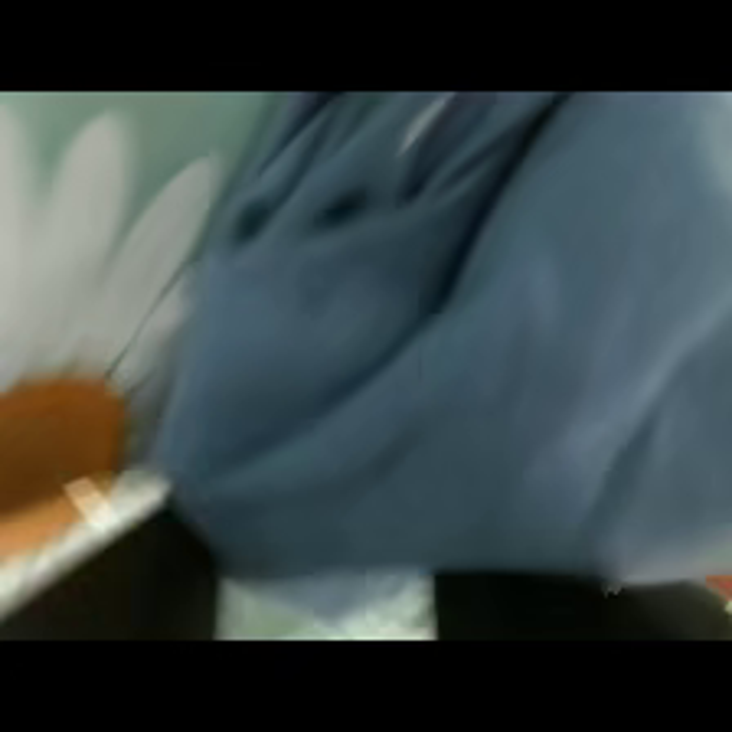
point (86, 328) depth from viewpoint = 13.9 cm
greater camera distance (point (178, 370), point (40, 400)) = point (178, 370)
point (145, 194) camera depth = 13.7 cm
lens-to-point (187, 240) distance = 14.8 cm
